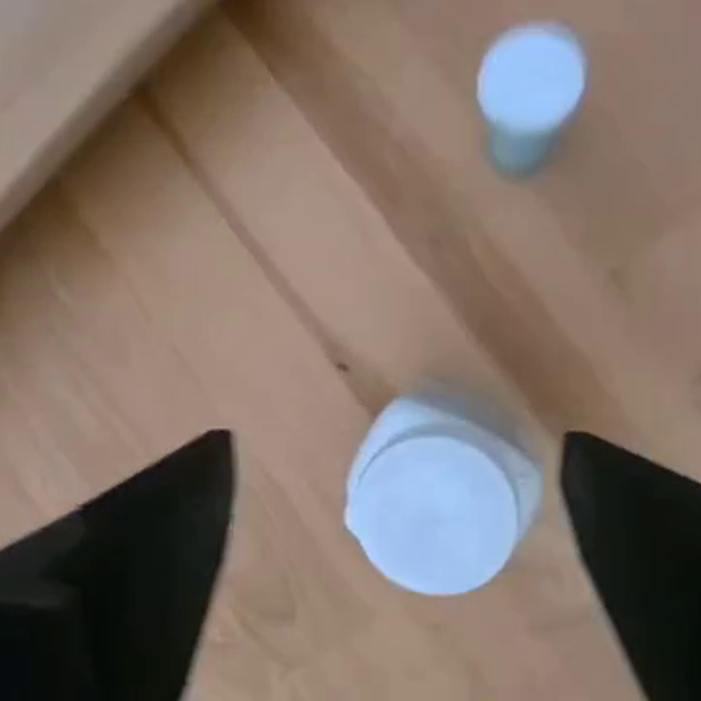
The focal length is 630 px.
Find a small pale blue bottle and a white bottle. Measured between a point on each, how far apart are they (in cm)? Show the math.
Small pale blue bottle: pixel (530, 88), depth: about 16.0 cm
White bottle: pixel (437, 511), depth: about 15.1 cm
Difference in the image plane: about 10.8 cm
Depth difference = 16.0 - 15.1 = 0.9 cm
Distance = sqrt(difference in the image plane^2 + depth difference^2) = sqrt(10.8^2 + 0.9^2) = 10.8 cm
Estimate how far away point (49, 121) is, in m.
0.206
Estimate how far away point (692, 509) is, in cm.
7.4
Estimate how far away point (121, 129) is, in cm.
25.1
